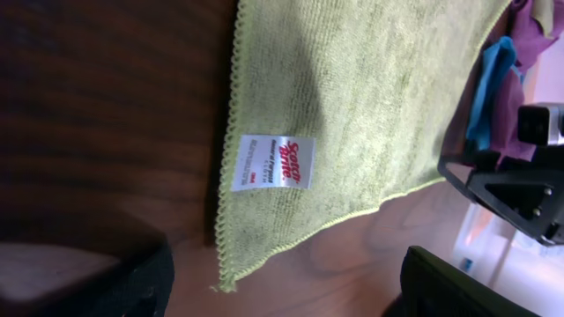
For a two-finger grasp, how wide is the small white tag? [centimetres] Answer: 2.0 centimeters
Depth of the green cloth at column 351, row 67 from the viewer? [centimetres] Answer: 13.9 centimeters
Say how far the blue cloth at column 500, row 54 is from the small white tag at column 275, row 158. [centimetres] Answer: 43.5 centimeters
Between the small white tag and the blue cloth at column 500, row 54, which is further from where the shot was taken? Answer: the blue cloth
